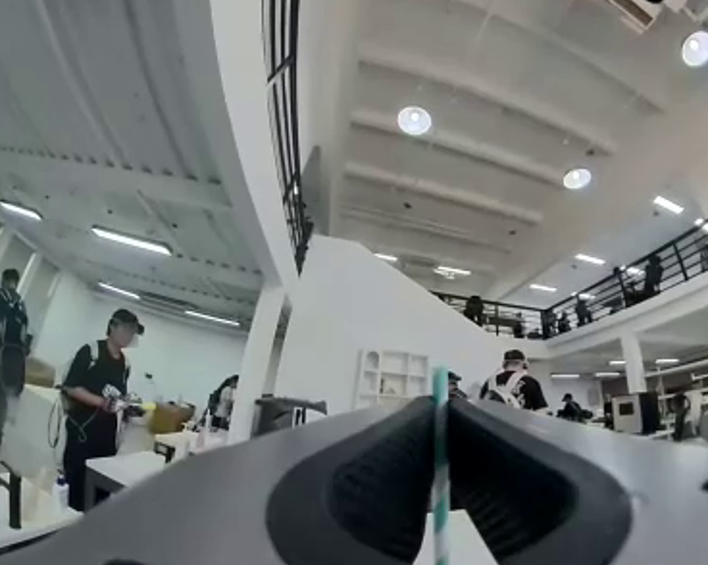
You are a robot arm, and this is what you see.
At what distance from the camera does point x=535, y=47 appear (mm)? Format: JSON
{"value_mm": 3478}
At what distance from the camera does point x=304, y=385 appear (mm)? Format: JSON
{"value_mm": 4405}
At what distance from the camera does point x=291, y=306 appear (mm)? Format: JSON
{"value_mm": 4824}
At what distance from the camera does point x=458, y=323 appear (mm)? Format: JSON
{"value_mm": 4992}
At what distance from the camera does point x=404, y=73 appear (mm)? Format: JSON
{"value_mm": 4874}
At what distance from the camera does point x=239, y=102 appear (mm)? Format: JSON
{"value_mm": 1600}
